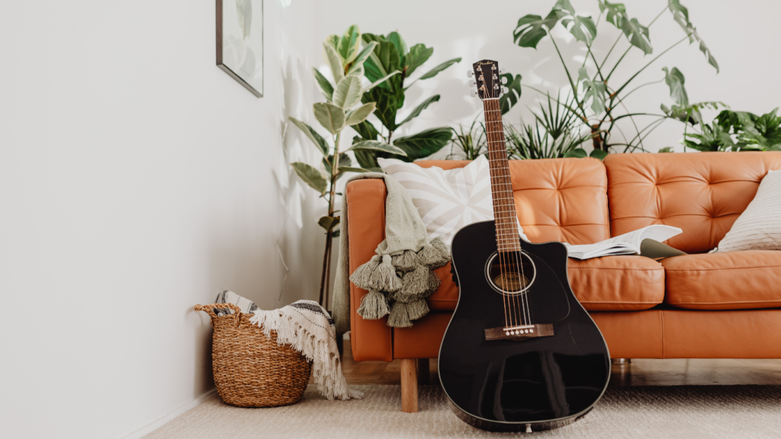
Input: What's the depth of point (49,240) in this frame (m)? Just the number.
Output: 1.28
Input: i need the depth for the gray knit throw blanket located at (390,264)
[m] Just the number.
Output: 1.61
Input: Which one is more distant from the lens: the white fringed blanket in basket located at (303,338) or the patterned pillow cover located at (446,194)?
Output: patterned pillow cover
Input: Give me the depth of the black acoustic guitar. [m] Just the number.
Output: 1.48
Input: how far away is point (583,359) from the camera in this shot
[m] Just the number.
Output: 1.44
